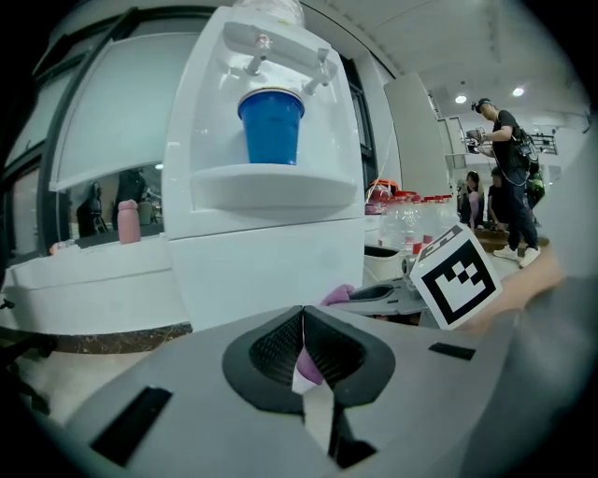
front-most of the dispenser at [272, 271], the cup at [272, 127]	the cup
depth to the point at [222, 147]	137 mm
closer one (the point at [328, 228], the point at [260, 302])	the point at [260, 302]
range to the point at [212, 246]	121 mm
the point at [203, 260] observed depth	117 mm
